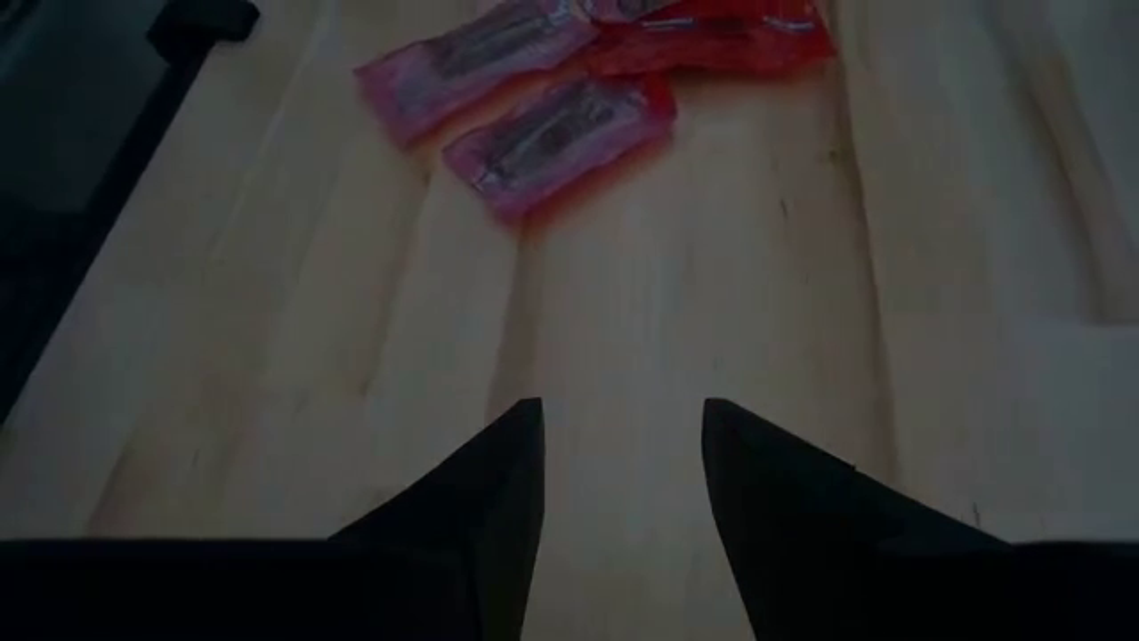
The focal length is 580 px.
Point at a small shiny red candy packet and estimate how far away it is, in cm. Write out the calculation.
Pixel: (575, 127)
Endpoints: (474, 187), (665, 81)
Apparent size = √((665 - 474)² + (187 - 81)²) = 218 px
Real size ≈ 10.0 cm
Distance from the camera = focal length × real size / apparent size = 580 × 10.0 / 218 = 26.6 cm
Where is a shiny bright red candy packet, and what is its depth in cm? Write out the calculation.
Pixel: (753, 36)
Endpoints: (602, 38), (830, 38)
Apparent size = 830 - 602 = 228 px
Real size ≈ 10.7 cm
Distance from the camera = focal length × real size / apparent size = 580 × 10.7 / 228 = 27.2 cm
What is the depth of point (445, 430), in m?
0.206
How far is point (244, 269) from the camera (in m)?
0.247
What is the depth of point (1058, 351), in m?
0.196
